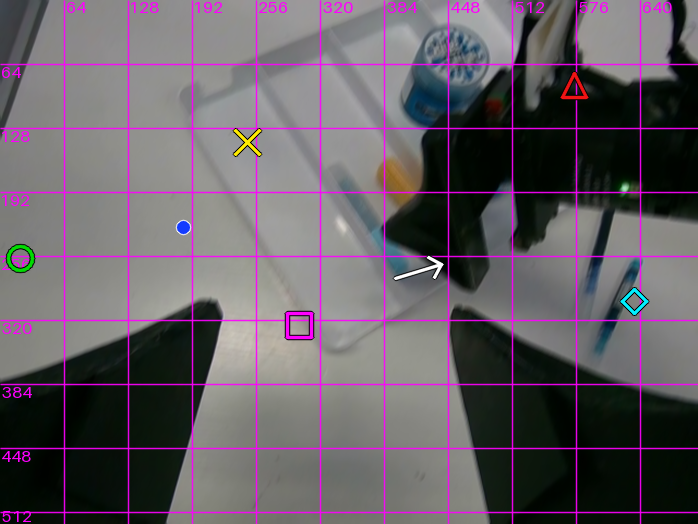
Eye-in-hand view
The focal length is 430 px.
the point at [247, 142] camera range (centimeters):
40.0
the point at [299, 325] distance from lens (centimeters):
36.9
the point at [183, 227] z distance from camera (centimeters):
37.3
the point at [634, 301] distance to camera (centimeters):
42.7
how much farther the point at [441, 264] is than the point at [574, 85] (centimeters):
5.1
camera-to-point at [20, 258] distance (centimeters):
34.6
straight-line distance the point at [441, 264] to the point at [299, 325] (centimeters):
15.4
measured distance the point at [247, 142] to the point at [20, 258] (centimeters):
21.2
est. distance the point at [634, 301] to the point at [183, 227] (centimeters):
44.0
